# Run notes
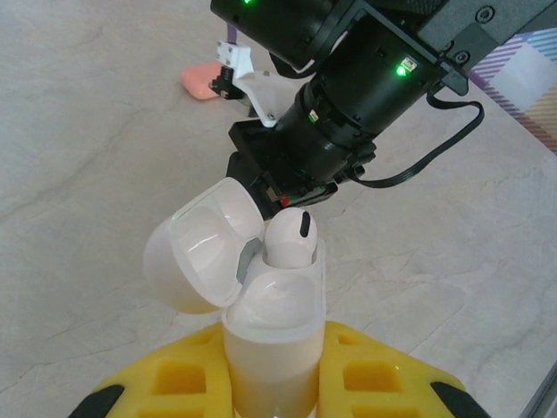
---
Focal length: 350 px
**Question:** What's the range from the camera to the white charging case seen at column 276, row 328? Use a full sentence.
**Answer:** In this image, the depth of the white charging case seen at column 276, row 328 is roughly 65 millimeters.

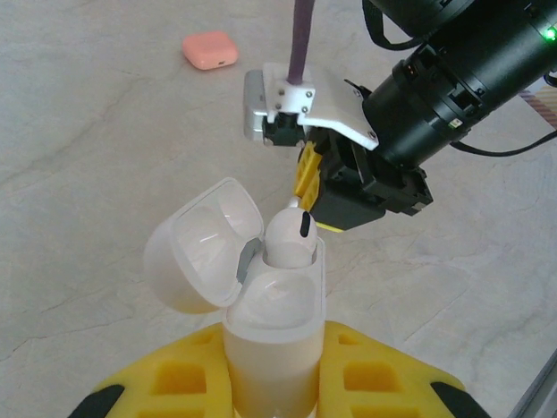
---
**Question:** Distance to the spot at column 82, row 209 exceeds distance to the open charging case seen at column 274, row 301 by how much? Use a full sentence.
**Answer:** Subtracting the depth of the open charging case seen at column 274, row 301 from that of the spot at column 82, row 209 gives 193 millimeters.

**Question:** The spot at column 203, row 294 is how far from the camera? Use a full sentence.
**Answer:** The spot at column 203, row 294 is at a depth of 62 millimeters.

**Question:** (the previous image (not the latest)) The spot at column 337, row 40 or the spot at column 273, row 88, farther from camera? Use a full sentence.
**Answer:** Ranking the spot at column 337, row 40 and the spot at column 273, row 88 by depth, the farther comes out as the spot at column 273, row 88.

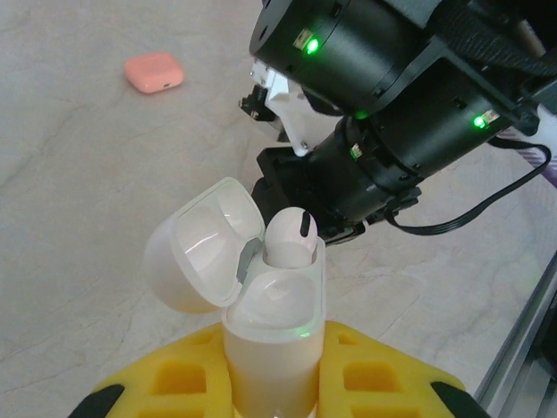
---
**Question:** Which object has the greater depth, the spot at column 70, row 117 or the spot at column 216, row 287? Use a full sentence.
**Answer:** Between the spot at column 216, row 287 and the spot at column 70, row 117, the one that lies farther from the camera is the spot at column 70, row 117.

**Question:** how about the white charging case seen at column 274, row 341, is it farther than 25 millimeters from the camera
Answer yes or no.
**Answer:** Yes

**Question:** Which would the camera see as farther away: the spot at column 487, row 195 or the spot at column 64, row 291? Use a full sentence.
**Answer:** Given the spot at column 487, row 195 and the spot at column 64, row 291, the farther one from the lens is the spot at column 487, row 195.

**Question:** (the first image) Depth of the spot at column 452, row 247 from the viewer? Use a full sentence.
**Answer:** Along the camera's viewing axis, the spot at column 452, row 247 is 392 millimeters out.

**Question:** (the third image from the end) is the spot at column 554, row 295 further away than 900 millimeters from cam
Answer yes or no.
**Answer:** No

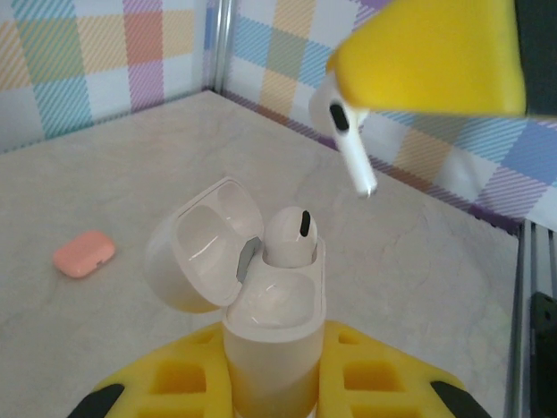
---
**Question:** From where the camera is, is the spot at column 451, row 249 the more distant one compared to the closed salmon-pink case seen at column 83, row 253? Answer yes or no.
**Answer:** Yes

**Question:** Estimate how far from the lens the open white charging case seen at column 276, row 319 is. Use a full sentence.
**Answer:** The depth at the open white charging case seen at column 276, row 319 is 66 millimeters.

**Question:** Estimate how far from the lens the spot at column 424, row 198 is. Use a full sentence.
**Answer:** In camera coordinates, the spot at column 424, row 198 has a depth of 649 millimeters.

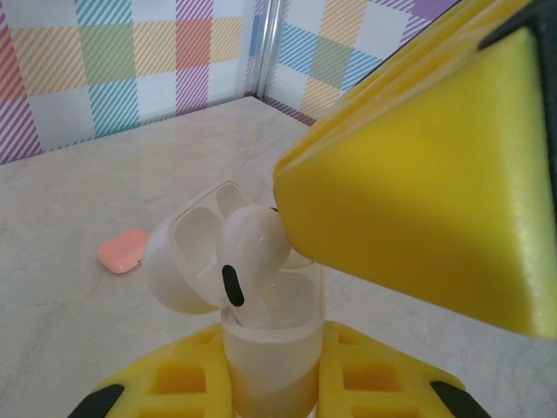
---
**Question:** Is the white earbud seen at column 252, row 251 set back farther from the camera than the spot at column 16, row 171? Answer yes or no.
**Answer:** No

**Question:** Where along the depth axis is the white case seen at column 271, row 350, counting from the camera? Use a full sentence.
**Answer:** In camera coordinates, the white case seen at column 271, row 350 has a depth of 61 millimeters.

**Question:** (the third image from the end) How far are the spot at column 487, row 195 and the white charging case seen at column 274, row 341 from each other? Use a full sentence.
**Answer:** As the crow flies, the spot at column 487, row 195 to the white charging case seen at column 274, row 341 is 533 millimeters.

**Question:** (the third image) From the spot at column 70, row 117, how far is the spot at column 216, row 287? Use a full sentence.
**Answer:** The vector from the spot at column 70, row 117 to the spot at column 216, row 287 has a length of 334 millimeters.

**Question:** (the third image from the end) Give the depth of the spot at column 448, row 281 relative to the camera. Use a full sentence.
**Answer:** From where the picture was taken, the spot at column 448, row 281 is about 382 millimeters away.

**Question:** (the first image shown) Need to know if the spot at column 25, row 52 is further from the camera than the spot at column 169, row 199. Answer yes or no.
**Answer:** Yes

